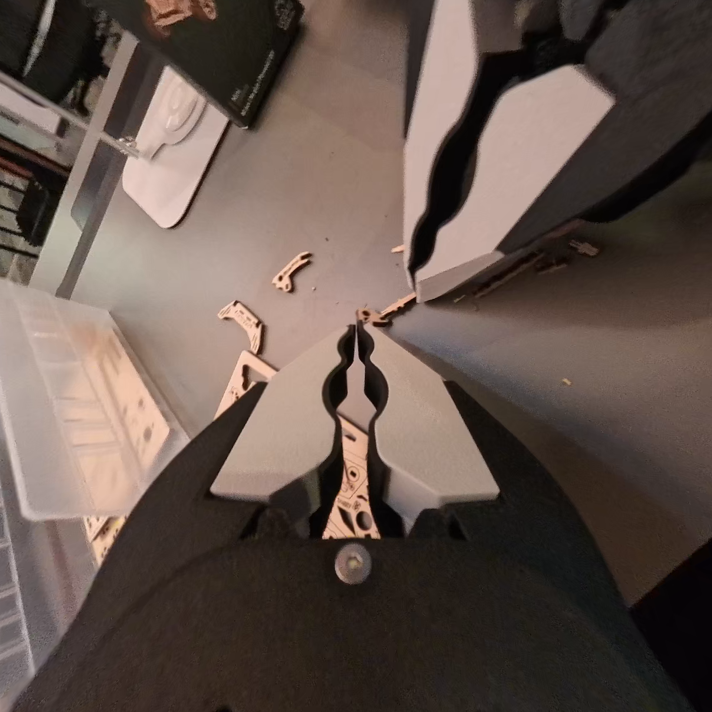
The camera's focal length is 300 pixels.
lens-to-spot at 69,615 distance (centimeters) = 26.2
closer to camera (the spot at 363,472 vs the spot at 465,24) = spot at 465,24
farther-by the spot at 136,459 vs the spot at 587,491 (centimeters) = 7.7
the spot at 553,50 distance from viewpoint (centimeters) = 7.1
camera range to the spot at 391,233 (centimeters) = 17.6
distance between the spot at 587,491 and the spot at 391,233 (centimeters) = 15.6
